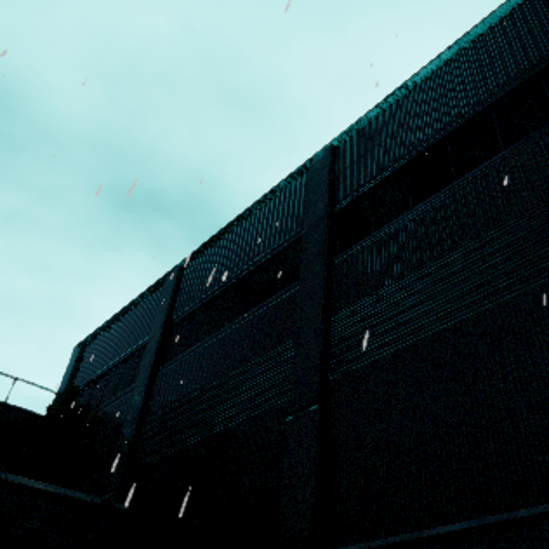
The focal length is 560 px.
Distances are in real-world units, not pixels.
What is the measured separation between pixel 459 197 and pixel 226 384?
7.52 metres

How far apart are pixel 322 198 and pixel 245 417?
5.56 metres

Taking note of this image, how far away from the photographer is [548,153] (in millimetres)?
9061

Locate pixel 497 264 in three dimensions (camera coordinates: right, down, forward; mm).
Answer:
(3694, -139, 9025)

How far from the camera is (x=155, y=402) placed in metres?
17.5

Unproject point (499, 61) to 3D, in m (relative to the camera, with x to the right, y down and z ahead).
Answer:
(4.84, -4.53, 11.13)

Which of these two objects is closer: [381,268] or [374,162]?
[381,268]

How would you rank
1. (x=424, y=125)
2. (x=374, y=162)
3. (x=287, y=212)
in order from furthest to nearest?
(x=287, y=212), (x=374, y=162), (x=424, y=125)

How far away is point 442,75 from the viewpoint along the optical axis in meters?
12.7

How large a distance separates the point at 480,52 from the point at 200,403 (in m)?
11.1

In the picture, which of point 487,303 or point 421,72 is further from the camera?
point 421,72

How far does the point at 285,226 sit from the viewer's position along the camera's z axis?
1577 centimetres

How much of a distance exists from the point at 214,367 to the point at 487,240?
854 cm

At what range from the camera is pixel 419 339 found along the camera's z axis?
32.1ft

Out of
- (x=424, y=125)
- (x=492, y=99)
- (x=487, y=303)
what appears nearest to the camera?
(x=487, y=303)

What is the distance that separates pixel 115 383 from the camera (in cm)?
2132

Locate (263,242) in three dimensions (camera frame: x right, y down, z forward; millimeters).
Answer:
(-323, -946, 16487)

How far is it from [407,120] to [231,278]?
716 centimetres

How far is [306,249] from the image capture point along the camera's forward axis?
13843 millimetres

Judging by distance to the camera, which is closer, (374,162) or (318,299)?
(318,299)

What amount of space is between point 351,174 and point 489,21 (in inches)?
194

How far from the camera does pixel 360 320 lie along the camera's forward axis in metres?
11.3

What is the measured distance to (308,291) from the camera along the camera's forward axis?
510 inches
